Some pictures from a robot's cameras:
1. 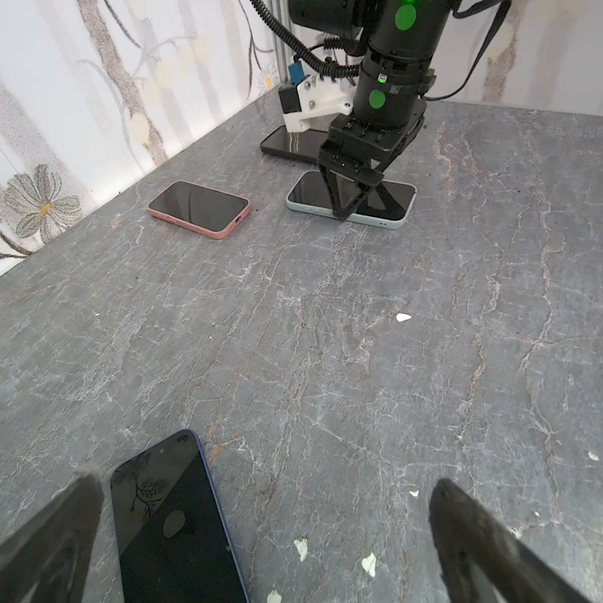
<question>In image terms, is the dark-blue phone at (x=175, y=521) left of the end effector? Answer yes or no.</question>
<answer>Yes.</answer>
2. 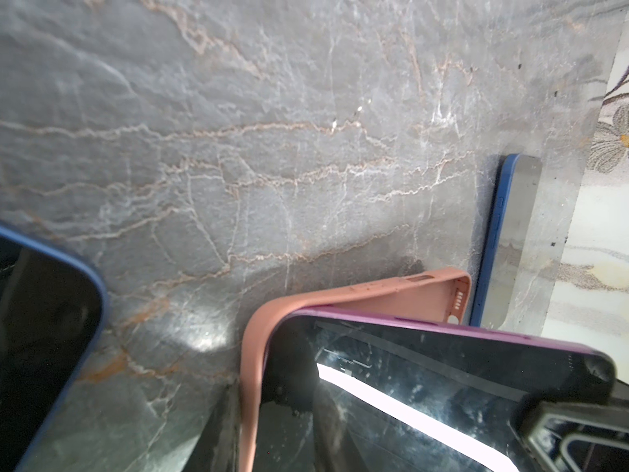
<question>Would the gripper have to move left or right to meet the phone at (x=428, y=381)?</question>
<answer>Right.</answer>
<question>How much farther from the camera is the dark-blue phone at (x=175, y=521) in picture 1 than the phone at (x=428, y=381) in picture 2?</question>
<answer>125 mm.</answer>
